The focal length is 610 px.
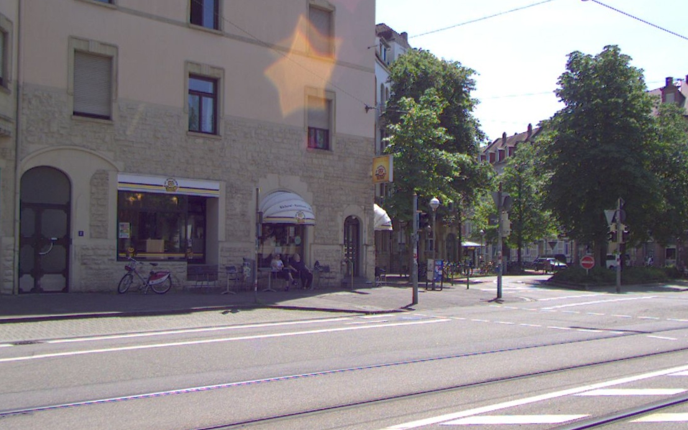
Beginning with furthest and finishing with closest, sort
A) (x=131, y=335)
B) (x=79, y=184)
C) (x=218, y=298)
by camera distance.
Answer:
(x=79, y=184), (x=218, y=298), (x=131, y=335)

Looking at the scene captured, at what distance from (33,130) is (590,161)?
3205cm

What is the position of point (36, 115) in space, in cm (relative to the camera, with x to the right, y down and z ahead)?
(-885, -276, 1693)

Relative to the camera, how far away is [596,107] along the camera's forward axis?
118 feet

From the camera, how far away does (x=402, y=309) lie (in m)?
16.9

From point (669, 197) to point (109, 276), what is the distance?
3357cm

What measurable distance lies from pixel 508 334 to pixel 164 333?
6.25m

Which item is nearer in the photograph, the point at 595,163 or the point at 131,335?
the point at 131,335

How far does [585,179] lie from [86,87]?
2839 cm

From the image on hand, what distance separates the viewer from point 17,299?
13689mm

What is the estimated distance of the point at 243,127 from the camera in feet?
70.8

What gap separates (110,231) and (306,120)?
885 centimetres

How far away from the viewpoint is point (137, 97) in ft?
62.2

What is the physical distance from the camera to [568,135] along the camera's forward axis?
3602 cm

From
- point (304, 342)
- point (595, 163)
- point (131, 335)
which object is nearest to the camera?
point (304, 342)

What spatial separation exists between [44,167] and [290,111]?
919cm

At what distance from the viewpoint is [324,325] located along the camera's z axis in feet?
41.1

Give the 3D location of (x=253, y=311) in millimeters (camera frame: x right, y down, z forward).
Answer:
(-2315, 2317, 15181)

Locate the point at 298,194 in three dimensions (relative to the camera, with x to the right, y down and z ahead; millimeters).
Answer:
(-1718, -737, 22453)

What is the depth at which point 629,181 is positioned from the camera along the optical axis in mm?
34952

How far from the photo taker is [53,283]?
56.6ft

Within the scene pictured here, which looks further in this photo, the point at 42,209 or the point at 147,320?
the point at 42,209
